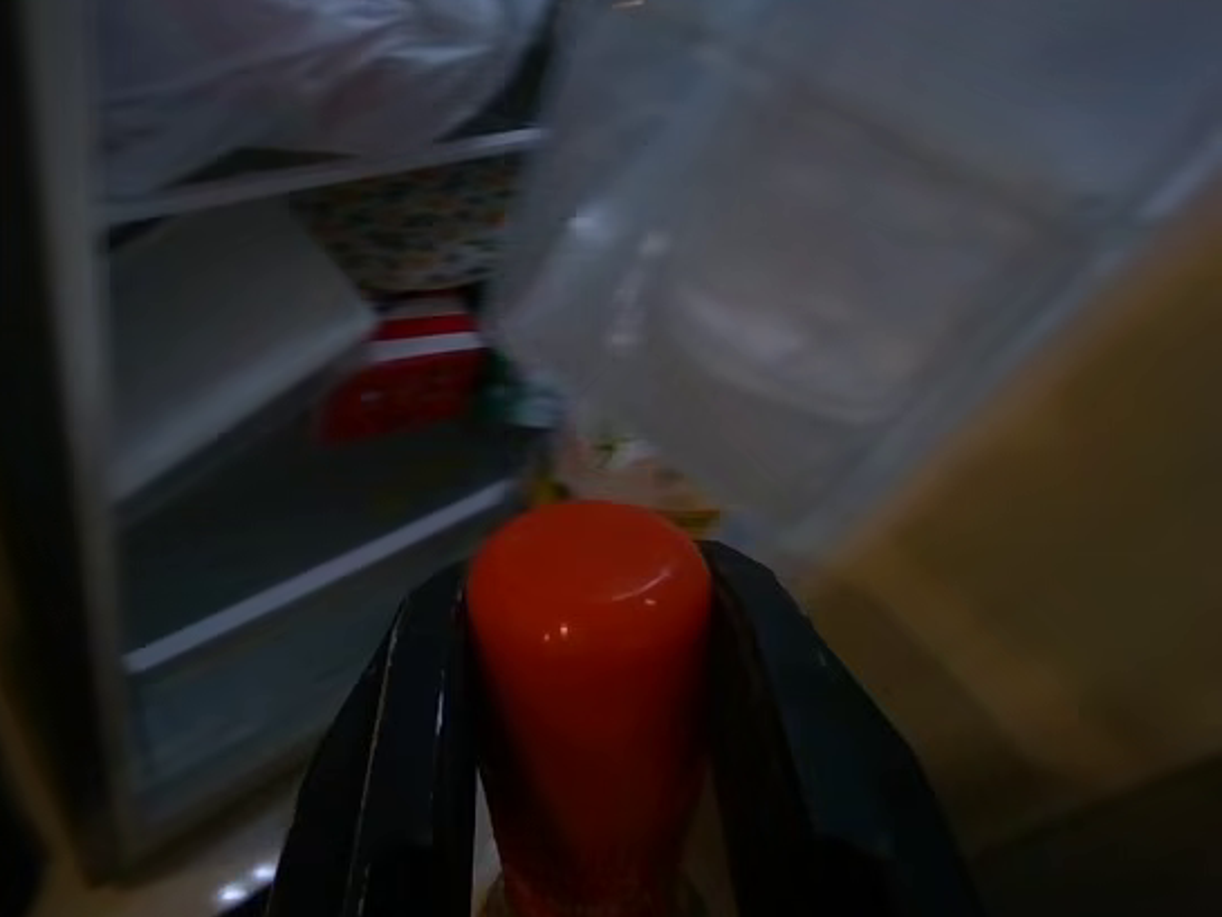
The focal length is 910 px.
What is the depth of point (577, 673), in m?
0.082
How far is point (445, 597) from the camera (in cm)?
9.0
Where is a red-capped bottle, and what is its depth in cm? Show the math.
Location: (586, 631)
Edges: (487, 717), (702, 717)
Apparent size = 702 − 487 = 215 px
Actual size ≈ 2.1 cm
Distance from the camera = focal length × actual size / apparent size = 910 × 2.1 / 215 = 8.9 cm
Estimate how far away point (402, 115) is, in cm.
45.6
